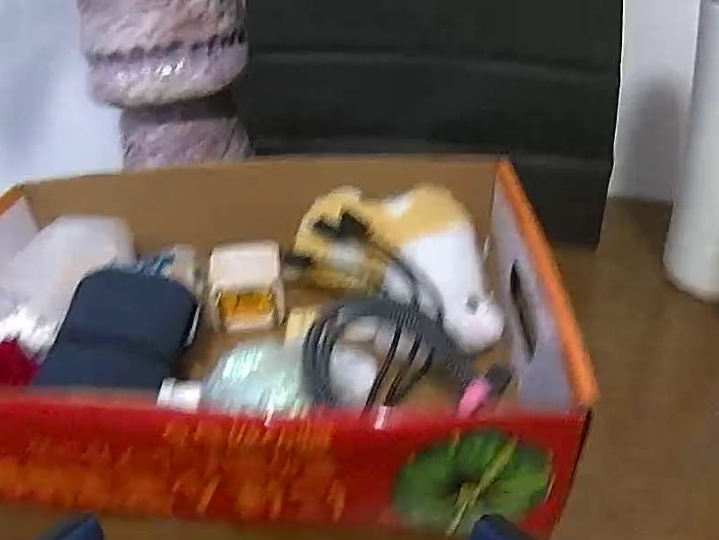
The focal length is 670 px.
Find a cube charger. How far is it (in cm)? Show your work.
Position in the image: (245, 284)
Edges: (206, 292), (283, 284)
Apparent size = sqrt((283 - 206)^2 + (292 - 284)^2) = 77 px
Actual size: about 4.1 cm
Distance = focal length * actual size / apparent size = 670 * 4.1 / 77 = 35.7 cm
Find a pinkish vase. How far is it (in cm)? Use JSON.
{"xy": [154, 11], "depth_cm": 41.9}
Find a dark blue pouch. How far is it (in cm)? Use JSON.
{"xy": [113, 335], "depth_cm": 31.3}
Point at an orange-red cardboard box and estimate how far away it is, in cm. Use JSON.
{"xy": [195, 464], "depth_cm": 23.9}
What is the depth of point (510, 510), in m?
0.236
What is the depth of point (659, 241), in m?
0.439
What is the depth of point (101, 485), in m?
0.258
